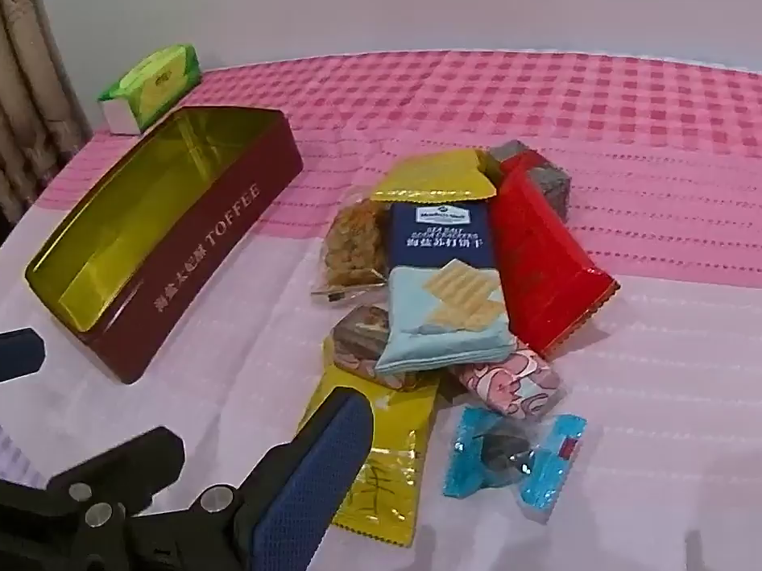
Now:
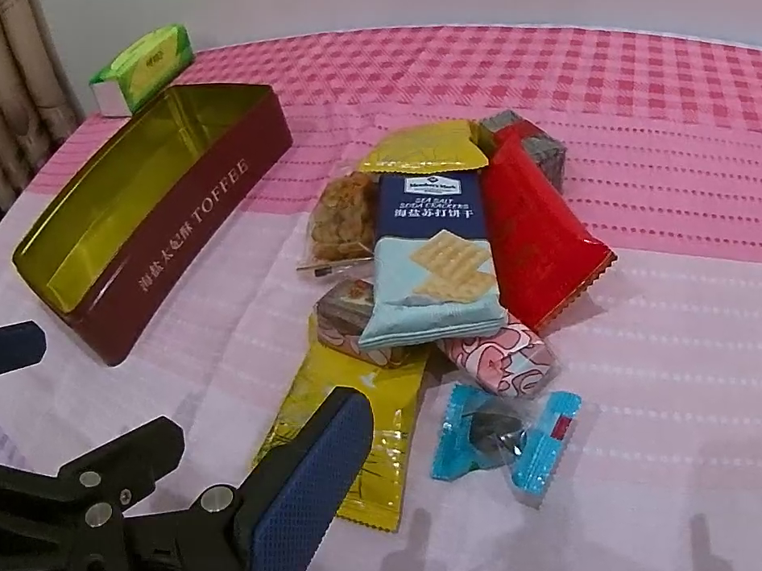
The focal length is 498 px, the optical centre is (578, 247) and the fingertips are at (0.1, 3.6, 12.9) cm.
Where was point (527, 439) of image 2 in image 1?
[535, 459]
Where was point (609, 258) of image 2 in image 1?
[612, 287]
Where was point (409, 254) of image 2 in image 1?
[422, 283]
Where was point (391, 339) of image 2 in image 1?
[406, 365]
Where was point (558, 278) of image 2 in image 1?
[564, 305]
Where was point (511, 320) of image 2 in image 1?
[519, 346]
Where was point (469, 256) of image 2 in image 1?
[479, 285]
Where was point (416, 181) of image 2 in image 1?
[426, 211]
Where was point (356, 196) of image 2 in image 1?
[367, 224]
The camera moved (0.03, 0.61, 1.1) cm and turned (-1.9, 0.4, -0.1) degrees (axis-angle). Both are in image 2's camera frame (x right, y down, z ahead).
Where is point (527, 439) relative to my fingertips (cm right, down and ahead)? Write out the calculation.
Same point in image 1: (535, 459)
Lens distortion: small
Without the rotation = (535, 459) rotated by (1.9, -0.4, 0.1) degrees = (532, 440)
Shift in x = 532 - 527 = 5 px, too small to triangulate
Depth by eye ~ 17.8 cm
Right of the camera ~ -1.9 cm
Down from the camera ~ 7.3 cm
Offset = (right, down, depth) - fingertips = (-1.9, 7.3, 17.8) - (0.1, 3.6, 12.9) = (-2.0, 3.7, 4.9) cm
Would closing now pinch that exact spot? no
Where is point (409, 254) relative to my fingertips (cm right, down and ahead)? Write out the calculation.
Same point in image 1: (422, 283)
Lens distortion: too large to triangulate
Depth by eye ~ 20.9 cm
Right of the camera ~ -7.4 cm
Down from the camera ~ 0.3 cm
Offset = (right, down, depth) - fingertips = (-7.4, 0.3, 20.9) - (0.1, 3.6, 12.9) = (-7.5, -3.3, 8.0) cm
Would closing now pinch that exact spot? no
